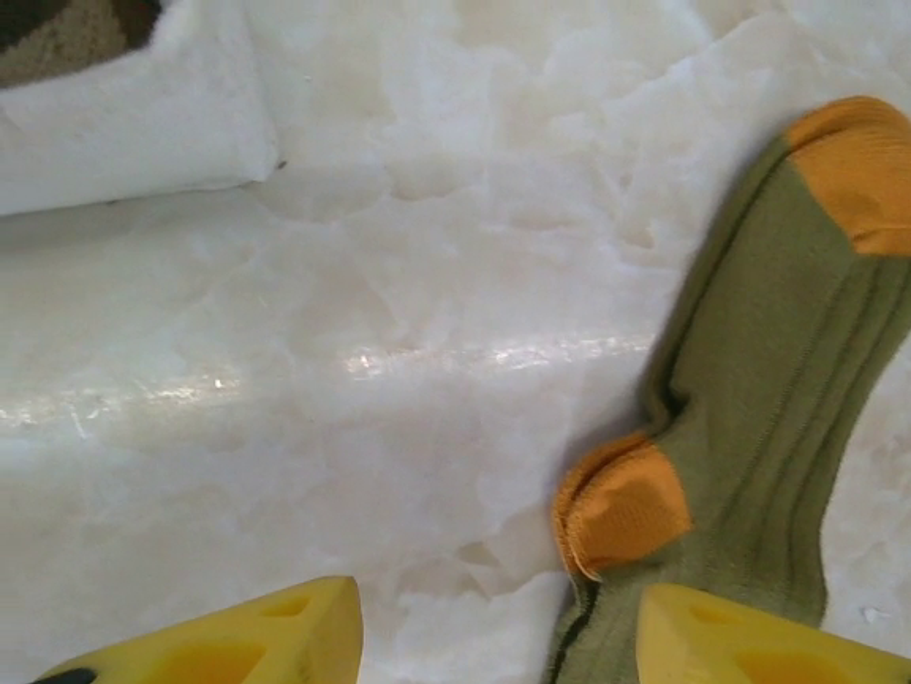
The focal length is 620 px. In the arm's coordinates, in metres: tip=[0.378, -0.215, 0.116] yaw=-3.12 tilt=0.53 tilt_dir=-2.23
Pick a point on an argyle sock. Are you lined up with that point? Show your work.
Argyle sock: at (839, 236)
Going straight down, the gripper lands at: (386, 483)
Gap right in the picture ~ 0.155 m
Gap up in the picture ~ 0.081 m
Picture right, in the arm's axes = (cos(yaw), sin(yaw)) = (cos(-3.12), sin(-3.12)) = (-1.000, -0.022)
Picture up, in the arm's axes = (-sin(yaw), cos(yaw)) = (0.022, -1.000)
Move = gap right * picture right + gap up * picture up = 0.155 * (-1.000, -0.022) + 0.081 * (0.022, -1.000) = (-0.153, -0.084) m
New position = tip + move = (0.378, -0.215) + (-0.153, -0.084) = (0.225, -0.299) m
Length of the move = sqrt((-0.153)**2 + (-0.084)**2) = 0.175 m
Lined up (within 0.02 m)? 0.175 >= 0.02, so no
